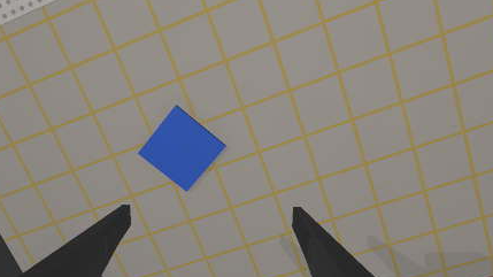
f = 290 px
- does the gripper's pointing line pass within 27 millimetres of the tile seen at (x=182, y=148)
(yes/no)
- No.
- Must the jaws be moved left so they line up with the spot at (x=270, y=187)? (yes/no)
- No.
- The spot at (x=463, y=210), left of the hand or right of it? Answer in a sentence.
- The side of the gripper that the spot at (x=463, y=210) is on is the right.
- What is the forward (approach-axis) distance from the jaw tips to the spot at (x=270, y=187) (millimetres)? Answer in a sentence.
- To be level with the spot at (x=270, y=187), the gripper must still advance 184 millimetres.
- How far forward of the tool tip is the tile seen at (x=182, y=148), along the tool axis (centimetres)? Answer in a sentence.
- The tile seen at (x=182, y=148) lies ahead of the gripper tips, along the gripper axis, by 18.1 centimetres.
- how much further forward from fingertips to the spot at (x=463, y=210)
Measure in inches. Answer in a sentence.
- Counting only the direction the gripper points, the spot at (x=463, y=210) is ahead of the jaw tips by 6.9 inches.
